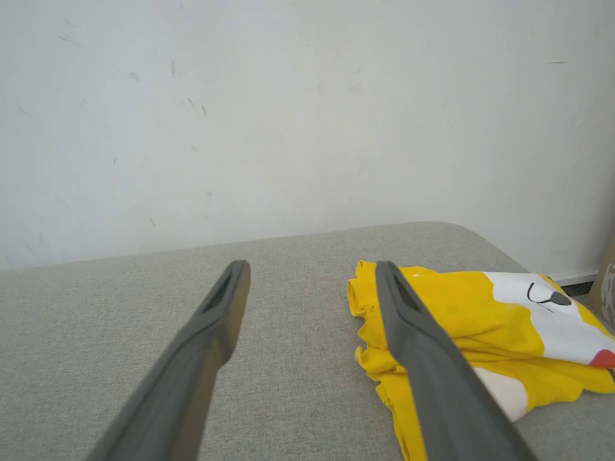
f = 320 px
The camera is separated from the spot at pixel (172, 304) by 35.3 cm.
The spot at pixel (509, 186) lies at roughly 65.5 cm from the camera.
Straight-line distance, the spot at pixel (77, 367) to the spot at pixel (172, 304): 10.0 cm.
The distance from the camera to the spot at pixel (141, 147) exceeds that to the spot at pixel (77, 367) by 28.3 cm.
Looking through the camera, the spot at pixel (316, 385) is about 25.2 cm away.
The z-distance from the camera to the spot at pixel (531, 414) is 22.1 cm.
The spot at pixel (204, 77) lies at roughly 52.0 cm from the camera.
